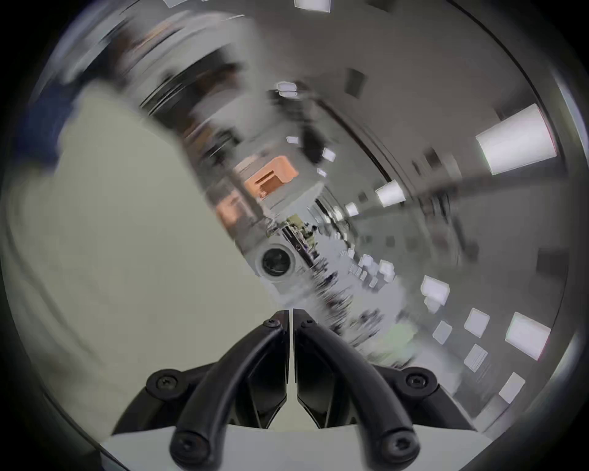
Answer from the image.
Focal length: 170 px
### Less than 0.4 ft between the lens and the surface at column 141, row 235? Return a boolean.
False

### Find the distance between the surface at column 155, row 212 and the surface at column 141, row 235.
0.4 ft.

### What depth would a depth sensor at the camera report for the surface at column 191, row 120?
13.2 ft.

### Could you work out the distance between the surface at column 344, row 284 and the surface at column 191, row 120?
30.2 ft.

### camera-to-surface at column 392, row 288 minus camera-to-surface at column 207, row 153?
4.9 ft.

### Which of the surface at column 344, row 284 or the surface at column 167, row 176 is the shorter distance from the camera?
The surface at column 167, row 176.

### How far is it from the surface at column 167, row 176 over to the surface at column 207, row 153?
18.4 ft.

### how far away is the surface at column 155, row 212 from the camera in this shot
1.4 ft.

